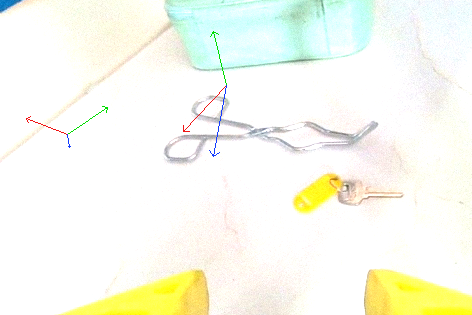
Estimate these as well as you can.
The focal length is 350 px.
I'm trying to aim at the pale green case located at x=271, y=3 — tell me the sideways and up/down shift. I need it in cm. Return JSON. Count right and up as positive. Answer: {"right_cm": -1.4, "up_cm": 6.4}
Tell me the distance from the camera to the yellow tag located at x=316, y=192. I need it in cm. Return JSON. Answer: {"value_cm": 30.7}
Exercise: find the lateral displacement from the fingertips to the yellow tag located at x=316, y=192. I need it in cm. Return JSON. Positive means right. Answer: {"right_cm": 3.0}
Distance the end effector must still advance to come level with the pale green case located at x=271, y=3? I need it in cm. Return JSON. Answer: {"value_cm": 35.7}
